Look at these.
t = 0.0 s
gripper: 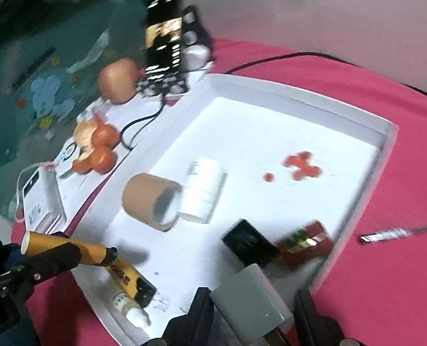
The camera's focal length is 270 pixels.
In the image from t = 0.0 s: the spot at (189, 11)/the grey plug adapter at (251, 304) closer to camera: The grey plug adapter at (251, 304).
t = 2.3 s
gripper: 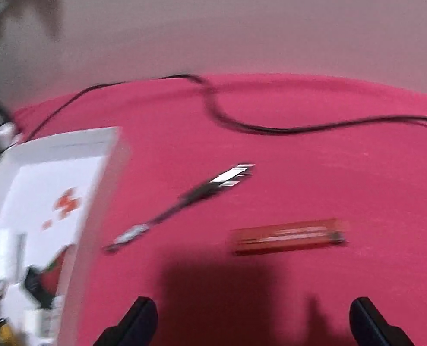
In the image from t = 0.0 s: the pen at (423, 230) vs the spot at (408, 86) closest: The pen at (423, 230).
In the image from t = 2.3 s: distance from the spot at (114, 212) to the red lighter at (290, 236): 16.6 cm.
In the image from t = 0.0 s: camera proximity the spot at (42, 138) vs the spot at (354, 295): The spot at (354, 295).
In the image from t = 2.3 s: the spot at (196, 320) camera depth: 16.9 cm.
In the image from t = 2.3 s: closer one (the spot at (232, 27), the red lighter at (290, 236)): The red lighter at (290, 236).
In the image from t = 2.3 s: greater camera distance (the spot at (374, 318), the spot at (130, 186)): The spot at (130, 186).
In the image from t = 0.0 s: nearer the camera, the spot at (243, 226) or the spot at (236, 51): The spot at (243, 226).
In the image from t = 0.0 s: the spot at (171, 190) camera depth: 26.5 cm.
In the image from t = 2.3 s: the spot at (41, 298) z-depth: 19.1 cm.
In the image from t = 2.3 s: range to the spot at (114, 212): 24.5 cm.
